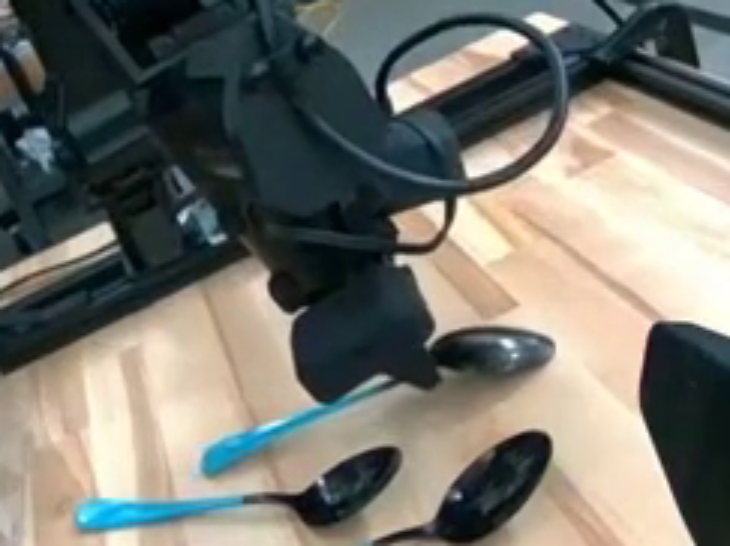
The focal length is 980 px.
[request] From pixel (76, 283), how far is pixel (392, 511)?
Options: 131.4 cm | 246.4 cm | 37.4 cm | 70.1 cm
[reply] 37.4 cm
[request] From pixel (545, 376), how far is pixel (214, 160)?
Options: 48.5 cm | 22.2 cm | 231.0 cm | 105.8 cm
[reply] 22.2 cm
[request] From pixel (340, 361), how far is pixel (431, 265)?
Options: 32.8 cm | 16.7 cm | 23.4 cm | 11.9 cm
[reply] 23.4 cm
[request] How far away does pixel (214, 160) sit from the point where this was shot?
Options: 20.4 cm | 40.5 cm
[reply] 40.5 cm
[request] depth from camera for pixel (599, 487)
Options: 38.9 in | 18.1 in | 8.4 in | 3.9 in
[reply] 18.1 in
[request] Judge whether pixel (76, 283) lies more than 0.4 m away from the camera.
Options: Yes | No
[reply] Yes
